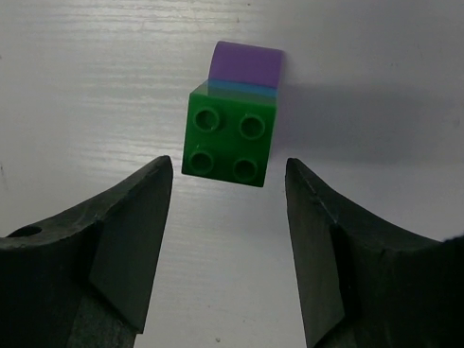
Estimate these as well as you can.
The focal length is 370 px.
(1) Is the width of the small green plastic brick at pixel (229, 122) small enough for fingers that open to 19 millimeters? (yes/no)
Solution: no
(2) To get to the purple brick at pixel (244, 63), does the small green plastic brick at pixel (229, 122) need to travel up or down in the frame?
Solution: up
